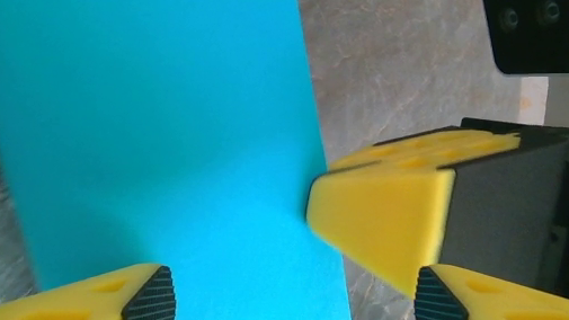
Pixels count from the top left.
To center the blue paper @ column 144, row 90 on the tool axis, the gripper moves 3.6 centimeters to the left and 3.3 centimeters up.
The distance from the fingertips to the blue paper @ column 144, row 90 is 5.6 centimeters.
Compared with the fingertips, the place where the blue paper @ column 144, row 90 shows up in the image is higher.
